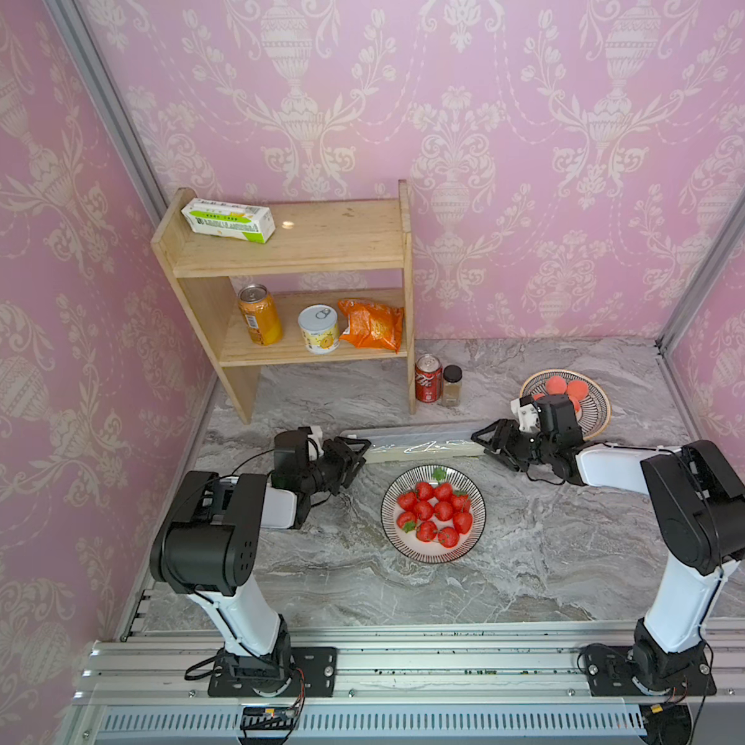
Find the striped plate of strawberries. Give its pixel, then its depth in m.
(409, 545), 0.872 m
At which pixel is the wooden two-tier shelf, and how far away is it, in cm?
(202, 274), 74.2 cm
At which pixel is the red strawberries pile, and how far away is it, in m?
(442, 513), 0.893 m
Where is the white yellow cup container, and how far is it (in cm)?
(320, 326), 88.0 cm
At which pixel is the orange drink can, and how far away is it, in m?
(261, 311), 0.852 m
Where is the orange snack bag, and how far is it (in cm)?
(369, 326), 90.0 cm
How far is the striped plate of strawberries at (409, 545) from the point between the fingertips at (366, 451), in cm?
21.0
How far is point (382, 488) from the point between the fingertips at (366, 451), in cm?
8.6
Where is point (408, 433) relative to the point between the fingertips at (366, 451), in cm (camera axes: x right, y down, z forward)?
8.6, -3.5, 1.6
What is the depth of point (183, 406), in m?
1.090
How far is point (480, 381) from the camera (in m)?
1.153
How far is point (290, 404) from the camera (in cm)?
110.6
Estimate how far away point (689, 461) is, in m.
0.568
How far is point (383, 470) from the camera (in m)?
0.992
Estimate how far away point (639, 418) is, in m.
1.078
